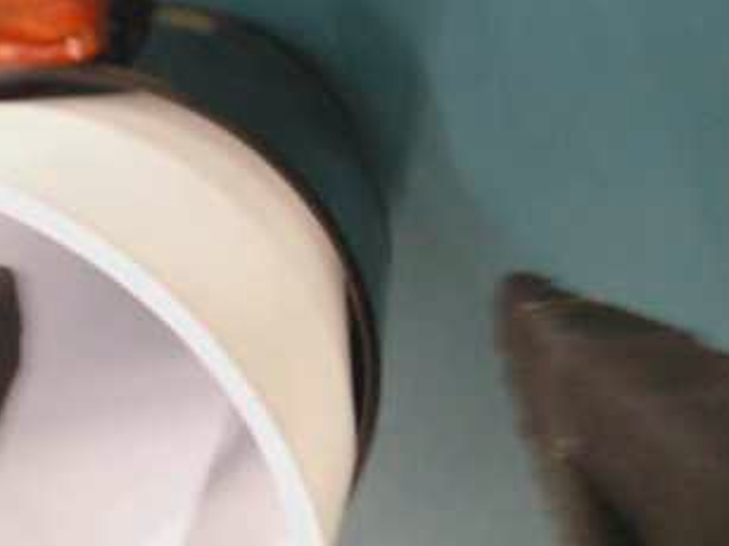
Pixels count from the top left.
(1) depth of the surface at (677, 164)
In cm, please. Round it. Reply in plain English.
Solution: The surface at (677, 164) lies at roughly 23 cm from the camera.
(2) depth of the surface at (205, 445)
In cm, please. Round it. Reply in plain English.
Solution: The surface at (205, 445) lies at roughly 20 cm from the camera.
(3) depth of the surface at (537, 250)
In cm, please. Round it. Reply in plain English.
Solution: The surface at (537, 250) lies at roughly 23 cm from the camera.
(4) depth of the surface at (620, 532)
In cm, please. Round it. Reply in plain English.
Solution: The surface at (620, 532) lies at roughly 11 cm from the camera.
